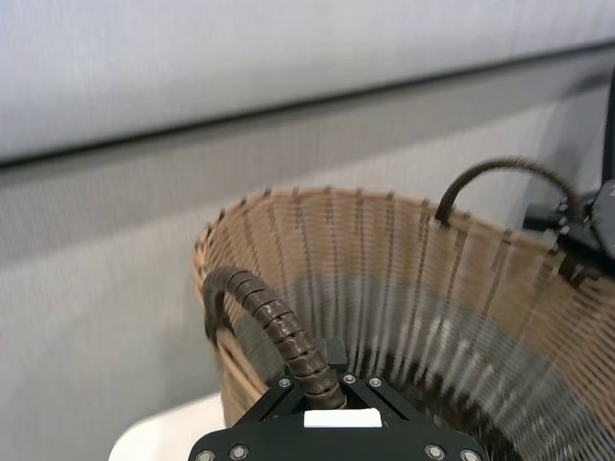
Estimate, in the real 3D scene, the distance from point (83, 426) to point (402, 84). Answer in centimetres. Roughly is fine.
Answer: I'd say 76 centimeters.
From this vantage point, how far off is point (189, 250), in centimetres? Roughly is fine.
Answer: 56 centimeters from the camera.
Give me the range from the camera to point (209, 189). Answer in centimetres. Roughly is fine.
Answer: That's 53 centimeters.
Range to point (402, 84), in centimetres? Roughly is fine.
Answer: 63 centimeters.
